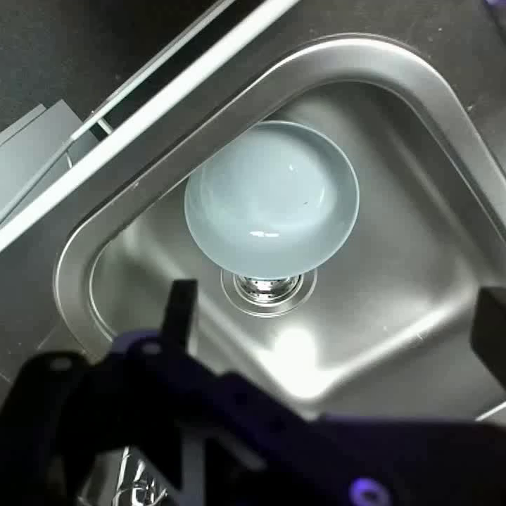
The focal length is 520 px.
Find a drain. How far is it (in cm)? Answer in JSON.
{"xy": [263, 297], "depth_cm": 66.5}
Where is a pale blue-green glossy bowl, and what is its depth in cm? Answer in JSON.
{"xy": [272, 190], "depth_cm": 59.2}
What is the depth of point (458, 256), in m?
0.632
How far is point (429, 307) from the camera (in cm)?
67.6
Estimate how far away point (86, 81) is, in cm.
128.4
